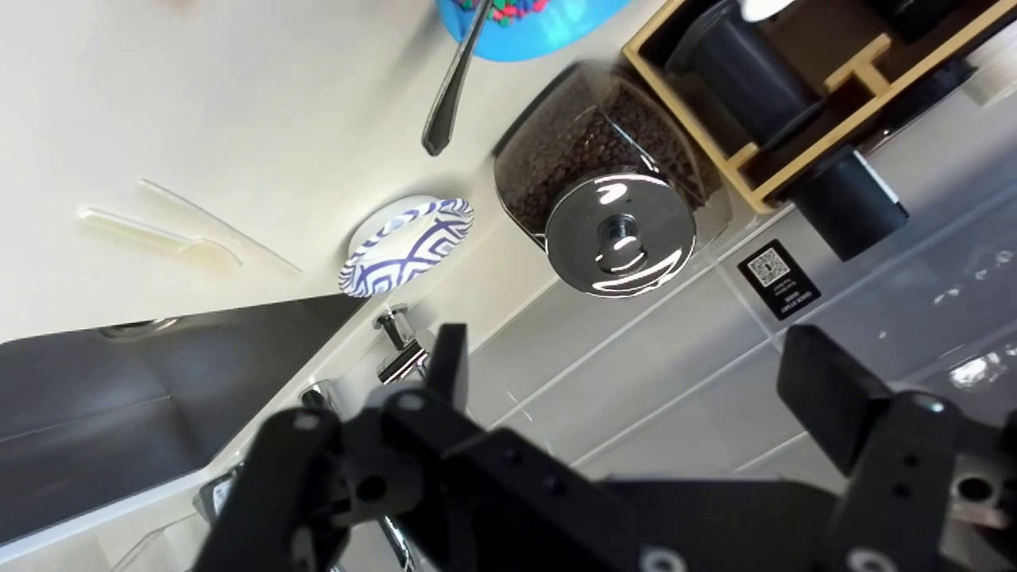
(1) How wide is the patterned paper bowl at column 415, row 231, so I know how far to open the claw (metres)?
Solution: ~0.140 metres
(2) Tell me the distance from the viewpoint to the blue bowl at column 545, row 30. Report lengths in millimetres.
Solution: ~352 millimetres
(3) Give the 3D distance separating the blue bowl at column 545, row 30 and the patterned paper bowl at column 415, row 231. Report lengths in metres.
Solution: ~0.224 metres
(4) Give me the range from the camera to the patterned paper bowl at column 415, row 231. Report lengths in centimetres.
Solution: ~51.8 centimetres
